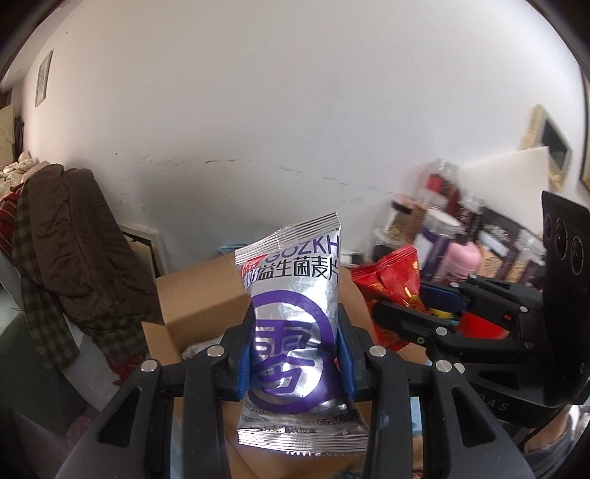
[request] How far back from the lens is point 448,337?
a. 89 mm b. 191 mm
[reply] a. 89 mm
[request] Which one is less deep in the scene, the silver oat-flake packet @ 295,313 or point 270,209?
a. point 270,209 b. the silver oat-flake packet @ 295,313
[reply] b. the silver oat-flake packet @ 295,313
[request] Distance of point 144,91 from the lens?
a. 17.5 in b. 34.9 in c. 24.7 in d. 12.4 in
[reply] a. 17.5 in
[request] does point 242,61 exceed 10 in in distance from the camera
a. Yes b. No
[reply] a. Yes
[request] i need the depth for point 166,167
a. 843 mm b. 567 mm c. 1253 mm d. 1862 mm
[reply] b. 567 mm
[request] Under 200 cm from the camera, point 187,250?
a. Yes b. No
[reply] a. Yes
